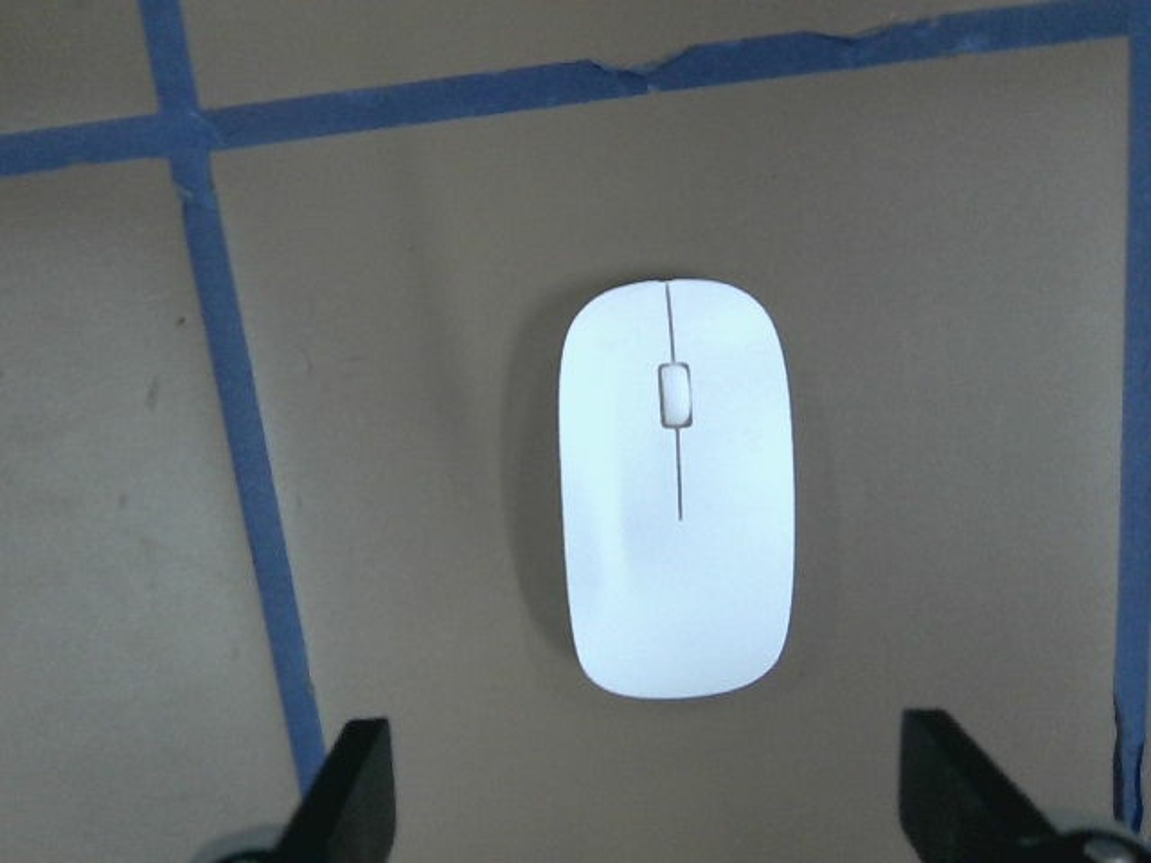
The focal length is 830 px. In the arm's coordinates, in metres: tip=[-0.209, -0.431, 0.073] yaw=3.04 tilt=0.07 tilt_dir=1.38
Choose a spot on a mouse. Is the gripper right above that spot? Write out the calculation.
Mouse: pixel (677, 462)
Going straight down, the gripper lands at: (628, 626)
Error right in the picture: about 0.012 m
Error up in the picture: about 0.043 m
Picture right, in the arm's axes = (cos(yaw), sin(yaw)) = (cos(3.04), sin(3.04)) = (-0.995, 0.101)
Picture up, in the arm's axes = (-sin(yaw), cos(yaw)) = (-0.101, -0.995)
Move = error right * picture right + error up * picture up = 0.012 * (-0.995, 0.101) + 0.043 * (-0.101, -0.995) = (-0.016, -0.042) m
New position = tip + move = (-0.209, -0.431) + (-0.016, -0.042) = (-0.225, -0.473) m
Distance to move = sqrt((-0.016)^2 + (-0.042)^2) = 0.045 m
Lined up (within 0.02 m)? 0.045 >= 0.02, so no
